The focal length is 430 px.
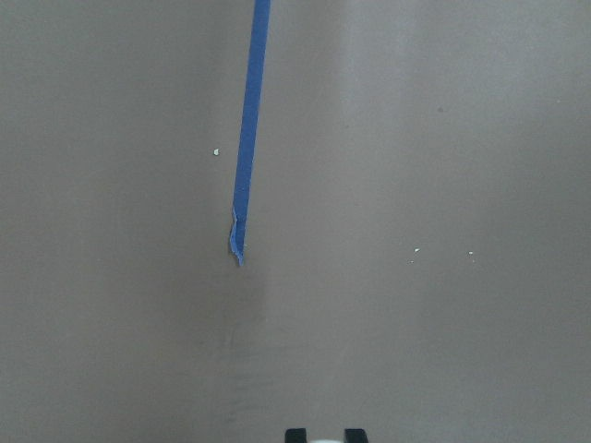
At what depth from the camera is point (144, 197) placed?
0.888ft

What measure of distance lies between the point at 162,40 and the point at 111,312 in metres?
0.17

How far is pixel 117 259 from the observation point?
0.27 meters

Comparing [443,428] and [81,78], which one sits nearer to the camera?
[81,78]

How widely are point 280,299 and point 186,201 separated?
0.09 m

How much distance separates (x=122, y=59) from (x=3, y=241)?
0.448 feet

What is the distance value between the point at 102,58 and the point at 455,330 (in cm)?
28.4

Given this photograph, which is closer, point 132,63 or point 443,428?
point 132,63

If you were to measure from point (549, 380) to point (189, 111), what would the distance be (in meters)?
0.30

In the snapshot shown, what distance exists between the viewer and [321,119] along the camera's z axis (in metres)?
0.27

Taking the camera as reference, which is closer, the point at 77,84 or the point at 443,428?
the point at 77,84

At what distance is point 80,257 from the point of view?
0.27 meters

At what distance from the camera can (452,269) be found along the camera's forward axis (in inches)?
11.03

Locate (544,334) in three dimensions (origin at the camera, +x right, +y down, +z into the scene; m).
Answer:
(0.166, 0.074, 0.285)

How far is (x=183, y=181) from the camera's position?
0.888ft

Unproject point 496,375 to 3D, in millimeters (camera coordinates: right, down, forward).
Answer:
(134, 101, 286)

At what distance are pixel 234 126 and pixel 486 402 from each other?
24.6 cm

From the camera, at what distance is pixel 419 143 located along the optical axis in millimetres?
274

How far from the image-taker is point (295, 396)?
0.28m

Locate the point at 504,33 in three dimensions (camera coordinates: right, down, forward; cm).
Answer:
(13.2, -12.0, 27.0)

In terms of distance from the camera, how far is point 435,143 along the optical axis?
0.27m
